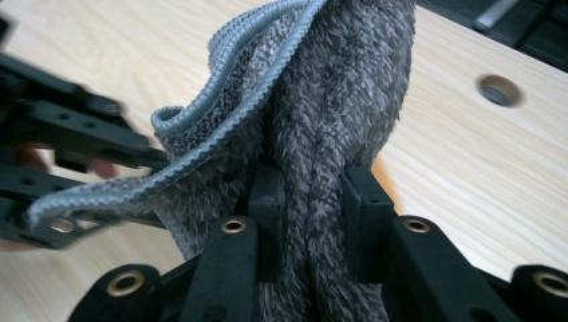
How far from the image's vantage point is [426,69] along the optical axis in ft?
1.11

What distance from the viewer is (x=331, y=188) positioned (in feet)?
0.29

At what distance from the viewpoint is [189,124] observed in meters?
0.08

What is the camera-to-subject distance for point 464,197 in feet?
0.85

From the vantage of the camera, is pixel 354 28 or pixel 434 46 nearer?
pixel 354 28

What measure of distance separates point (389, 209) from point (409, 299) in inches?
0.83

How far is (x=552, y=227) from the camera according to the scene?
0.25 meters

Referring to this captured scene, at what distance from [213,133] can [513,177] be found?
30.4 cm

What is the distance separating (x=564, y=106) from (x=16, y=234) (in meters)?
0.48

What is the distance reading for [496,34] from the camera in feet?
4.54

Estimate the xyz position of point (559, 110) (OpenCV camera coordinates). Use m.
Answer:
(0.303, -0.056, 0.316)

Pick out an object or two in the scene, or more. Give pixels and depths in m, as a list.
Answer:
- bunched grey towel (322, 101): 0.094 m

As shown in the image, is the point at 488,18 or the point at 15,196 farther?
the point at 488,18

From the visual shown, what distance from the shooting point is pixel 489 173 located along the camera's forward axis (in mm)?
272

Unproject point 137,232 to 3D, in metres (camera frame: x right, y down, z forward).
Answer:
(-0.115, 0.056, 0.229)

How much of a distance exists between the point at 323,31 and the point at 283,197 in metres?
0.06

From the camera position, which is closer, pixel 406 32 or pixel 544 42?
pixel 406 32

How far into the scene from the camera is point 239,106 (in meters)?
0.08
